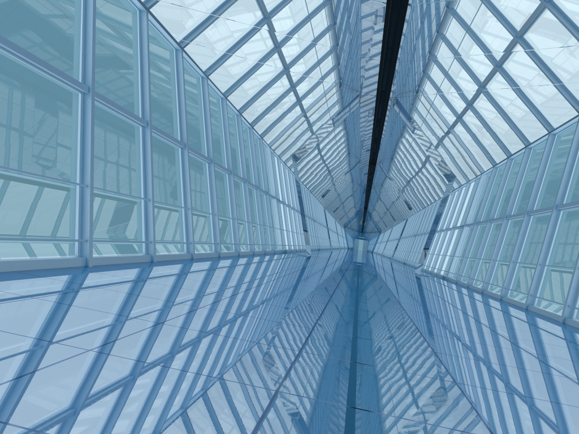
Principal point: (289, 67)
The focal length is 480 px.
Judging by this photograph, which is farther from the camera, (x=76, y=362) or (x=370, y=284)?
(x=370, y=284)

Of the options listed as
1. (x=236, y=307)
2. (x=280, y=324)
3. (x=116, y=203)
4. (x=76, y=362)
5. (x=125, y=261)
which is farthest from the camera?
(x=116, y=203)

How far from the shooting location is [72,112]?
128 feet

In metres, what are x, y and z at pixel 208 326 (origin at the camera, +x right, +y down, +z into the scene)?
(-0.60, 1.92, 3.56)

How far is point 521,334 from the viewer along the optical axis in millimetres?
5942

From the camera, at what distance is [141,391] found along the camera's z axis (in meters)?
2.05

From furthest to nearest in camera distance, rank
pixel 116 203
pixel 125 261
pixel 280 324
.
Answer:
pixel 116 203, pixel 125 261, pixel 280 324

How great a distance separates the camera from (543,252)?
34.6ft

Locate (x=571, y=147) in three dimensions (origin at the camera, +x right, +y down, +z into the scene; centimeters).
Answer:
(660, 186, 1122)

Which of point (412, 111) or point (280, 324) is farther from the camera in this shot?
point (412, 111)

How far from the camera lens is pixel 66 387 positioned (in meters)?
1.96

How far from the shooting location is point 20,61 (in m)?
43.7

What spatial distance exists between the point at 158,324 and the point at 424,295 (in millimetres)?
7775

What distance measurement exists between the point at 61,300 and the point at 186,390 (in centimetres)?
198

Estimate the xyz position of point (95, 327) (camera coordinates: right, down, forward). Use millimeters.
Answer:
(-1219, 1630, 3004)

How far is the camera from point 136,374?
2258mm

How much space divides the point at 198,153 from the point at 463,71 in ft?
20.7

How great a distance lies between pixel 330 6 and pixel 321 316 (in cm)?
374

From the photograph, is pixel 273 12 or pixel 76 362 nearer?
pixel 76 362

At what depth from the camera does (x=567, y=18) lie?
6400 millimetres

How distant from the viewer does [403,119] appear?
11.2 m

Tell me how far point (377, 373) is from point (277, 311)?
1.98 metres

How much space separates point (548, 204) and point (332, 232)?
1335 inches
